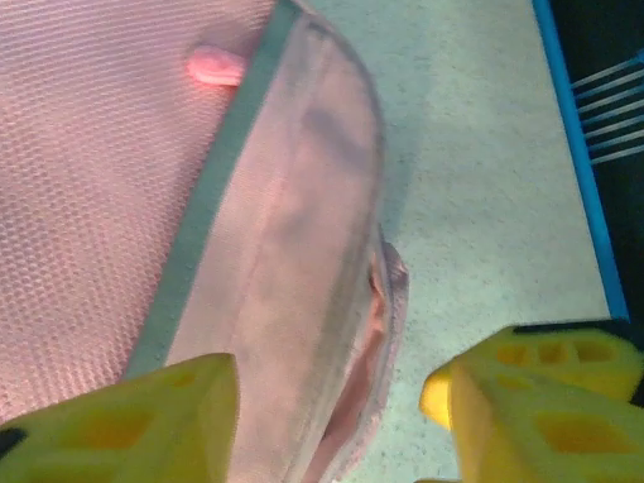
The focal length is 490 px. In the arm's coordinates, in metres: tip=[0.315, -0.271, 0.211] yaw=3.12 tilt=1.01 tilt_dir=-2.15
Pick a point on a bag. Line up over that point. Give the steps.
Bag: pixel (85, 123)
Going straight down, the gripper lands at: (84, 371)
Gap right in the picture: about -0.039 m
Gap up in the picture: about 0.075 m
Picture right, in the arm's axes = (cos(yaw), sin(yaw)) = (cos(3.12), sin(3.12)) = (-1.000, 0.022)
Picture up, in the arm's axes = (-sin(yaw), cos(yaw)) = (-0.022, -1.000)
Move = gap right * picture right + gap up * picture up = -0.039 * (-1.000, 0.022) + 0.075 * (-0.022, -1.000) = (0.037, -0.076) m
Goal = tip + move = (0.315, -0.271) + (0.037, -0.076) = (0.352, -0.347) m
Distance to move = sqrt(0.037^2 + (-0.076)^2) = 0.085 m
Lined up before moving (within 0.02 m)? 0.085 >= 0.02, so no
